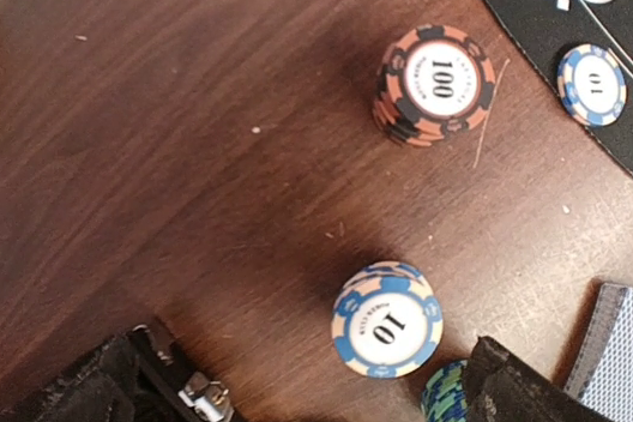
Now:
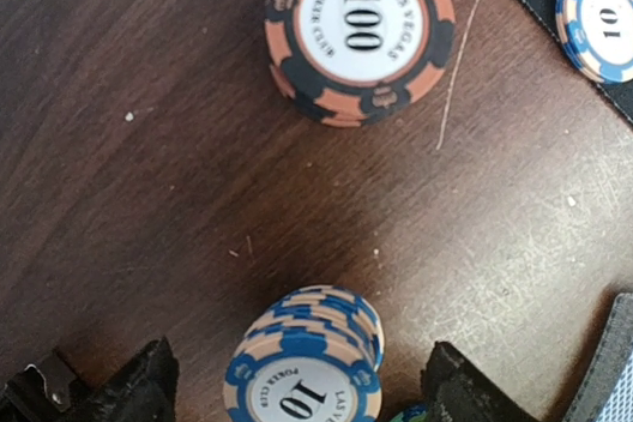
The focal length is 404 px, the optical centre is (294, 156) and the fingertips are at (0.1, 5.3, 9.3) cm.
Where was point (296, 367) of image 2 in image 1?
[388, 301]
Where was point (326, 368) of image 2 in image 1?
[408, 302]
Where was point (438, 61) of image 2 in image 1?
[485, 106]
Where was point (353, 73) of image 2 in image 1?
[436, 110]
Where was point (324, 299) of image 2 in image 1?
[398, 265]
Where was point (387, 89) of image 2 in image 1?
[456, 121]
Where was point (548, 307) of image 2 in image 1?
[550, 288]
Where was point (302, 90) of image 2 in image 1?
[408, 118]
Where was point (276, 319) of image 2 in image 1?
[370, 273]
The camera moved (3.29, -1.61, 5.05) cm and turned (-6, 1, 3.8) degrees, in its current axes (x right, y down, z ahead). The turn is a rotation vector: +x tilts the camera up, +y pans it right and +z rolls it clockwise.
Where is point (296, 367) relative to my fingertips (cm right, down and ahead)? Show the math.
Match in image 1: (388, 301)
Lens distortion: noticeable, but triangulation still works here
Without the rotation = (388, 301) rotated by (6, -1, -3.8) degrees = (386, 248)
Shift in y = 248 − 367 = -119 px
Pixels from centre = 248 − 156 = 92 px
Depth = (focal length × move down − pixels from centre × move ahead) / shift = (404 × (-1.61) − 92 × 5.05) / (-119) = (-650.44 − 464.6) / (-119) = -1115.04 / (-119) = 9.4 cm
Right of the camera ≈ 0.0 cm
Down from the camera ≈ 5.4 cm
From the fingertips = (right, down, depth) − fingertips = (0.0, 5.4, 9.4) − (0.1, 5.3, 9.3) = (-0.1, 0.1, 0.1) cm
Between the fingers? yes
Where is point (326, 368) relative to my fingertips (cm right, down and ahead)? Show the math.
Match in image 1: (408, 302)
Lens distortion: noticeable, but triangulation still works here
Without the rotation = (408, 302) rotated by (6, -1, -3.8) degrees = (405, 248)
Shift in y = 248 − 368 = -120 px
Pixels from centre = 248 − 156 = 92 px
Depth = (focal length × move down − pixels from centre × move ahead) / shift = (404 × (-1.61) − 92 × 5.05) / (-120) = (-650.44 − 464.6) / (-120) = -1115.04 / (-120) = 9.3 cm
Right of the camera ≈ 0.8 cm
Down from the camera ≈ 5.4 cm
From the fingertips = (right, down, depth) − fingertips = (0.8, 5.4, 9.3) − (0.1, 5.3, 9.3) = (0.7, 0.1, 0.0) cm
Between the fingers? yes
